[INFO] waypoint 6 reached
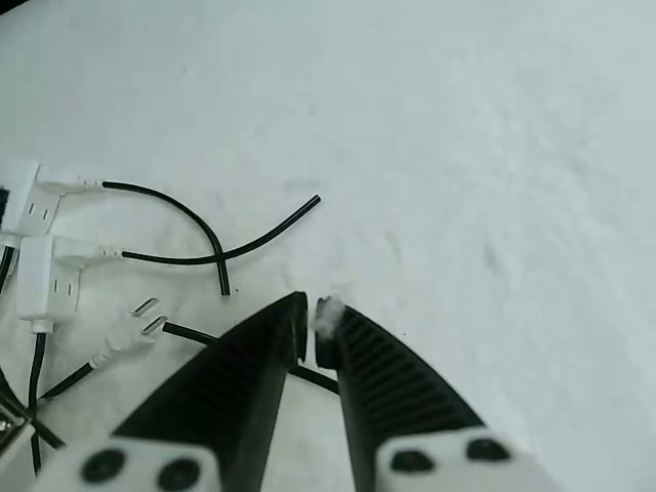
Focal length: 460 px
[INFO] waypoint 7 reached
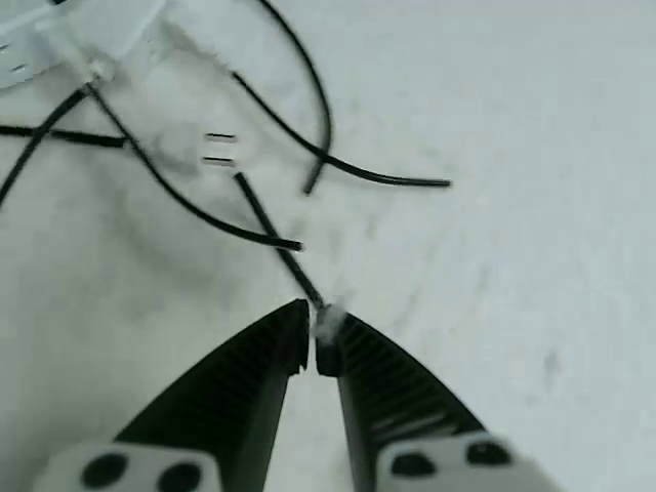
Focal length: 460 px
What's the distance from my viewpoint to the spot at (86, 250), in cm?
21.1 cm
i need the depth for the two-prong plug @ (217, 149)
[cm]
22.6 cm
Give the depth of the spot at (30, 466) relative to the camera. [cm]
18.8 cm
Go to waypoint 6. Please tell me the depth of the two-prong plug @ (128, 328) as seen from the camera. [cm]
26.4 cm
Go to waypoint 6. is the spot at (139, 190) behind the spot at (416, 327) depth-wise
yes
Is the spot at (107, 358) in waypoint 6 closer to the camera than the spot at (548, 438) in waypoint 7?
no
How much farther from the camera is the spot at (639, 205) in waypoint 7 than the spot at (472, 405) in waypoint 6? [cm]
3.5 cm
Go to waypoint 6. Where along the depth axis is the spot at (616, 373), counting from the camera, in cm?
18.9 cm
